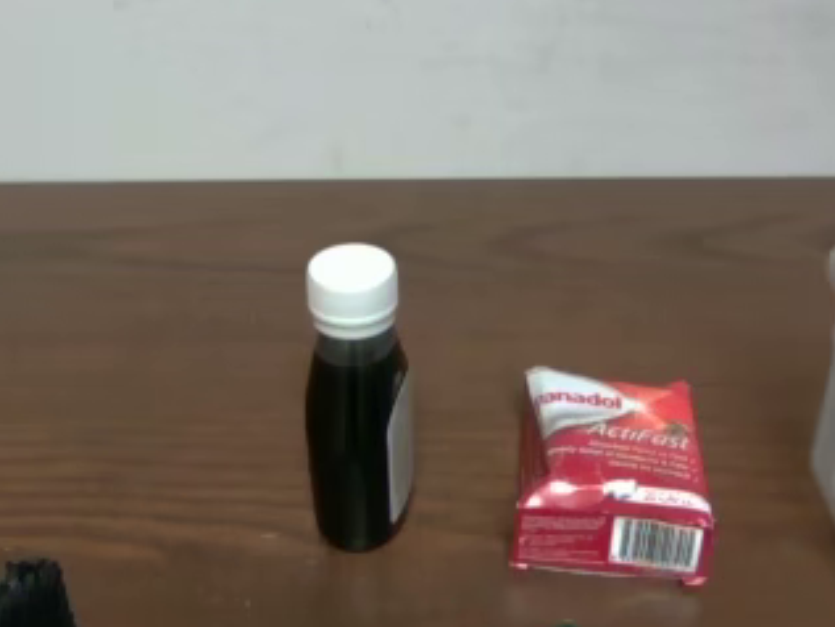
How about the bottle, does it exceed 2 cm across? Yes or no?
yes

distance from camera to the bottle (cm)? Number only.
29.2

